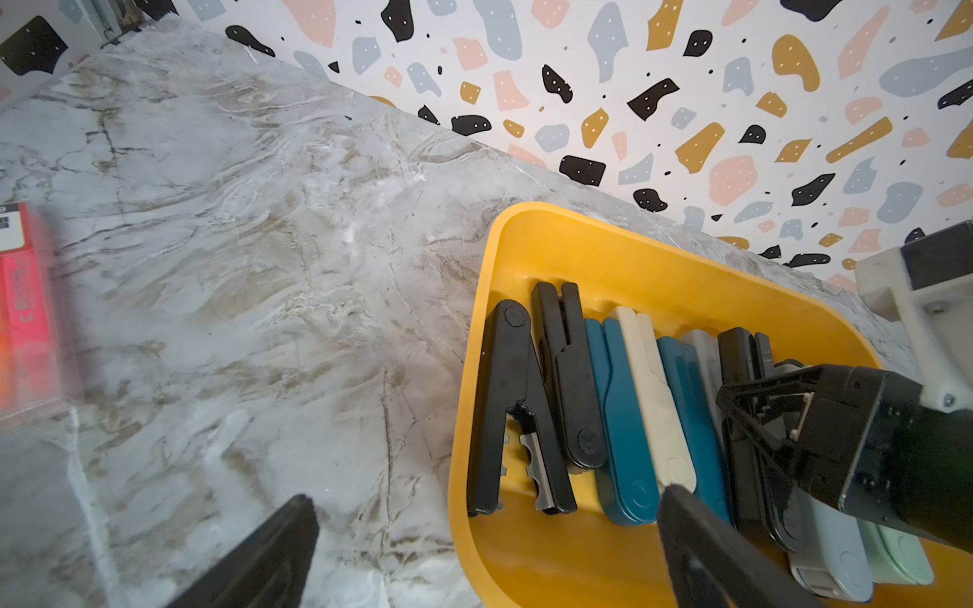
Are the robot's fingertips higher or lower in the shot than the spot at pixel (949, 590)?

Higher

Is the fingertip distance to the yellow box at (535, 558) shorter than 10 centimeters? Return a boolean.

False

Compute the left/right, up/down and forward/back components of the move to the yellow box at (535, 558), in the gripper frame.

3.3 centimeters to the right, 12.7 centimeters down and 6.0 centimeters forward

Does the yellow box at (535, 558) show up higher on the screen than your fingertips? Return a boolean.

False

